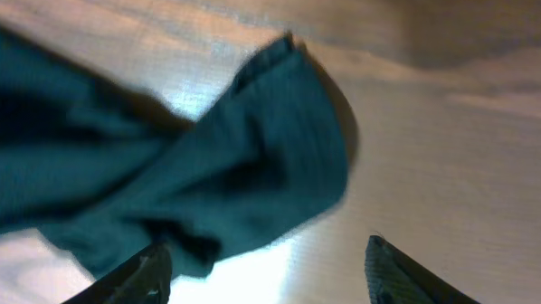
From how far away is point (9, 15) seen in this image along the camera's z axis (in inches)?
6.98

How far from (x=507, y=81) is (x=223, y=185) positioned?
6.88 inches

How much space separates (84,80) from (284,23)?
0.132m

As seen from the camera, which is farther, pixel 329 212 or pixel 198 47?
pixel 329 212

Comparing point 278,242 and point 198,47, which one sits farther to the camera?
point 278,242

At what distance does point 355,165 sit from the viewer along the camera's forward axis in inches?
7.44

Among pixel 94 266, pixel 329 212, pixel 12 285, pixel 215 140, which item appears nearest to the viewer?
pixel 215 140

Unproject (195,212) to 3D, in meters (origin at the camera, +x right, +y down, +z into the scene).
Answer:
(-0.050, 0.040, 0.195)

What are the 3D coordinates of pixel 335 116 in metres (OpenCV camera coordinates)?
(0.039, -0.021, 0.178)

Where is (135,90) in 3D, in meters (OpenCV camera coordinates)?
(-0.086, -0.040, 0.186)

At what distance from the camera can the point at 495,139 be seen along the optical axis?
6.88 inches

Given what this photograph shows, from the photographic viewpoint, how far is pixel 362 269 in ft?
0.710

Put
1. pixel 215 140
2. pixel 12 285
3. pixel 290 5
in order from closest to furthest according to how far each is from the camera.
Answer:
1. pixel 290 5
2. pixel 215 140
3. pixel 12 285

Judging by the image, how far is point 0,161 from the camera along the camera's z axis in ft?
0.585

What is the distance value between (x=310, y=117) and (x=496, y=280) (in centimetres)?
17.9

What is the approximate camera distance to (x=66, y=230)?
20.3 cm

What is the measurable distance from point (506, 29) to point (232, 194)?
0.177 m

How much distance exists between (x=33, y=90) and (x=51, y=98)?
0.042 ft

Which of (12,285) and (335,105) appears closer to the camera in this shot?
(335,105)

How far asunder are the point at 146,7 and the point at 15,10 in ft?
0.275

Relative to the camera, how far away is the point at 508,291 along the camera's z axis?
211 millimetres

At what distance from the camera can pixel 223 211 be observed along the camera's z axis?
19.4cm

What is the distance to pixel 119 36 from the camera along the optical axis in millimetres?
175
